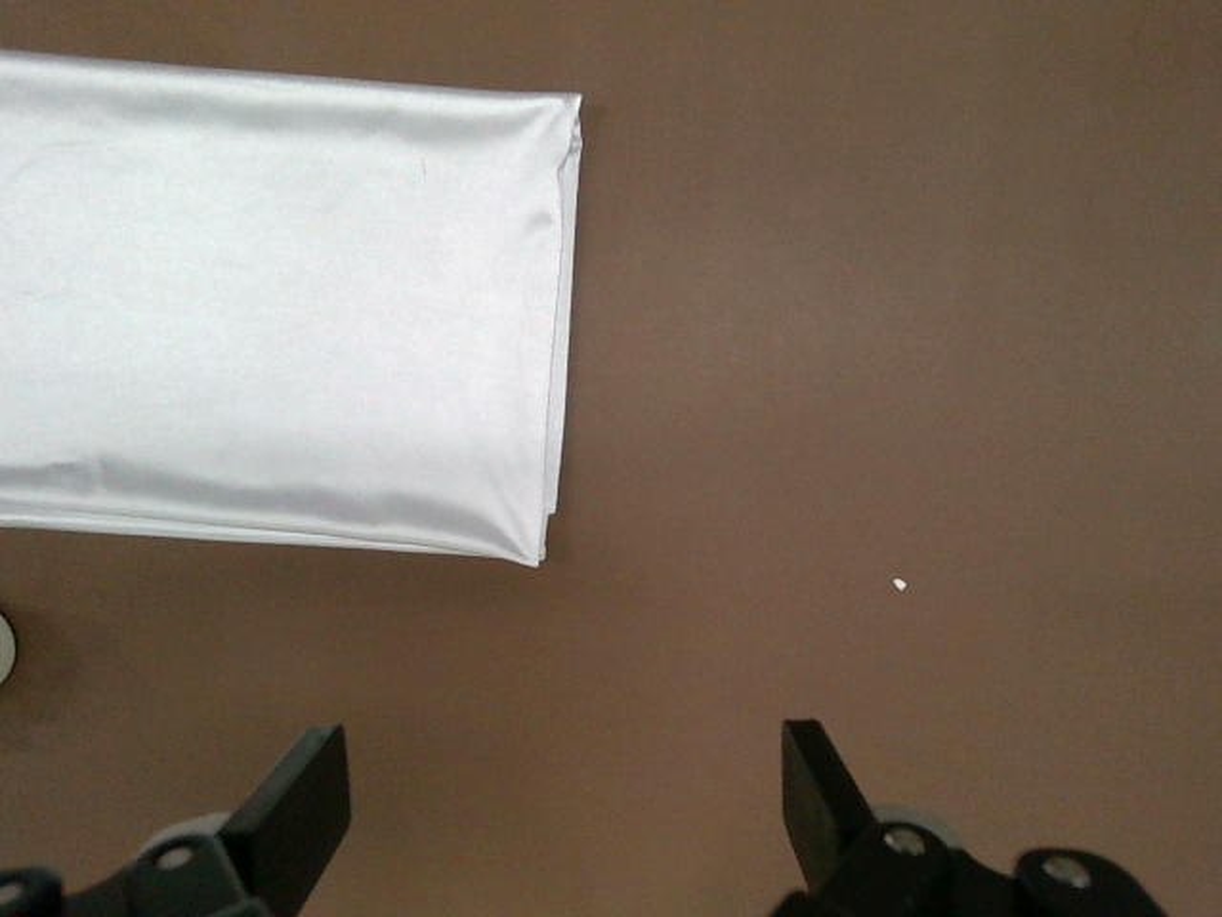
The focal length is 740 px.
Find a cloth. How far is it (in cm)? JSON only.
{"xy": [287, 291], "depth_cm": 55.9}
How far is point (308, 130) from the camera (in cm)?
54.4
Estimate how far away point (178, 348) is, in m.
0.562
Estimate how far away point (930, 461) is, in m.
0.581
